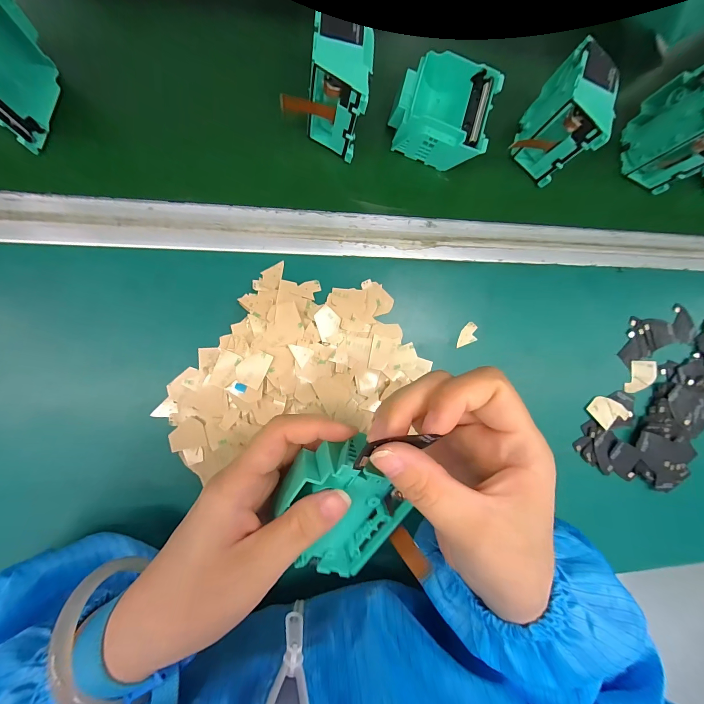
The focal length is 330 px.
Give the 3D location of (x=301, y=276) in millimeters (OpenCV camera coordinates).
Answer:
(-43, -64, 281)

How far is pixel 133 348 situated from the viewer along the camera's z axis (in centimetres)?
51.8

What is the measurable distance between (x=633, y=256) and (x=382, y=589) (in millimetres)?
384

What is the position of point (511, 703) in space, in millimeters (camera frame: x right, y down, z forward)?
(82, 181, 170)

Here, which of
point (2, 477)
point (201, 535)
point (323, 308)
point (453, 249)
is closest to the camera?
point (201, 535)

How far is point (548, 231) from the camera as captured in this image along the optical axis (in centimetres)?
32.2

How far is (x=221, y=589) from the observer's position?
14.4cm

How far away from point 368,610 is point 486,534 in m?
0.132

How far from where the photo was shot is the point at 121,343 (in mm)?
508

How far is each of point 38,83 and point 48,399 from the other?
0.408m

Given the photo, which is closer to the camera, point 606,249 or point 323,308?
point 323,308

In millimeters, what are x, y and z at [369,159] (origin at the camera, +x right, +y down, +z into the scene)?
(16, -183, 315)

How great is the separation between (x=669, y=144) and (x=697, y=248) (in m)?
0.115

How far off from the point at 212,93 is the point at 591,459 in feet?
1.784

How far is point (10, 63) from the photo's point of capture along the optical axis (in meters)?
0.238

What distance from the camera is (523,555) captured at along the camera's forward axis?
0.440ft

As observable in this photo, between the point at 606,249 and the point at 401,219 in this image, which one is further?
the point at 606,249

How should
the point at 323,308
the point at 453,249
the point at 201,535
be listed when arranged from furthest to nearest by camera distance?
the point at 453,249 → the point at 323,308 → the point at 201,535

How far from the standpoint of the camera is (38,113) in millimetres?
254

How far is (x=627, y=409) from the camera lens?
32.8 cm

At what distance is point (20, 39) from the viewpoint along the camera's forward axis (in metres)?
0.224

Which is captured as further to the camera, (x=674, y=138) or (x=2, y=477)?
(x=2, y=477)

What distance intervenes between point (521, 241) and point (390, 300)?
144 mm
